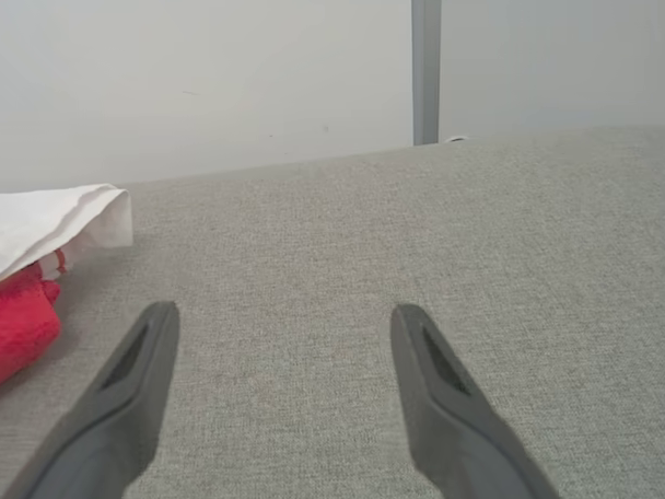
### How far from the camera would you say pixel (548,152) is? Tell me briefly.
Close to 42.0cm.

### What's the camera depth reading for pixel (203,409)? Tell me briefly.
About 22.4cm from the camera.

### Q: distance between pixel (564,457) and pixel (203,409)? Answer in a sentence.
They're about 13.7cm apart.

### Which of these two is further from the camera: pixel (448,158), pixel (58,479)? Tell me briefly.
Pixel (448,158).

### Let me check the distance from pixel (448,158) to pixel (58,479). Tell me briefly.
approx 38.7cm

